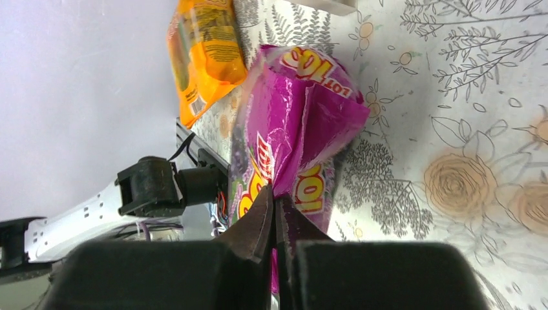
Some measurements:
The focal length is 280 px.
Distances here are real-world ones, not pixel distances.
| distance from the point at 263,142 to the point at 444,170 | 117 millimetres. |
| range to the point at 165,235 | 904 millimetres. |
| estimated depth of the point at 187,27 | 355 millimetres. |
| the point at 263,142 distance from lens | 134 millimetres. |
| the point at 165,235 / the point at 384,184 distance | 855 millimetres. |
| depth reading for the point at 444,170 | 171 millimetres. |
